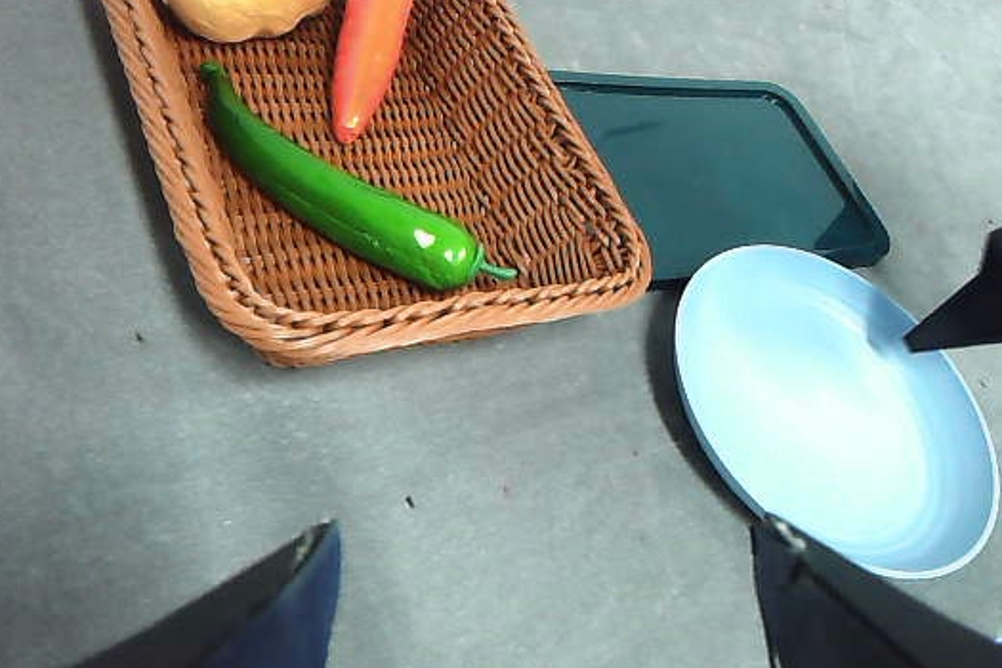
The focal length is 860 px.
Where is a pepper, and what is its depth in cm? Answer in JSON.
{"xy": [336, 199], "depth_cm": 36.8}
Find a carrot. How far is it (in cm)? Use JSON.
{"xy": [380, 18], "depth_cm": 41.7}
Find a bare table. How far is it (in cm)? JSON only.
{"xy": [499, 544], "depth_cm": 35.1}
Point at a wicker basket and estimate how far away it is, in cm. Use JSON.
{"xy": [554, 247], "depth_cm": 40.6}
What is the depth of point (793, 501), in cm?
42.7
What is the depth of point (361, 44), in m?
0.41
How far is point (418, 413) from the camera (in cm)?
36.8
